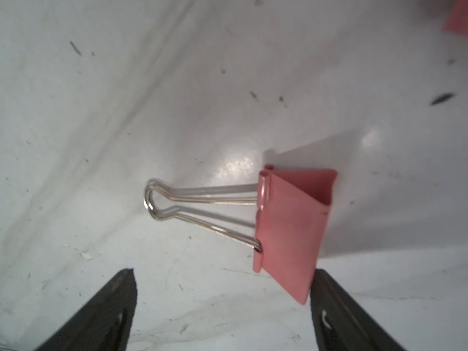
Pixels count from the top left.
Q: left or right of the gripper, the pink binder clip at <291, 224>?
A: right
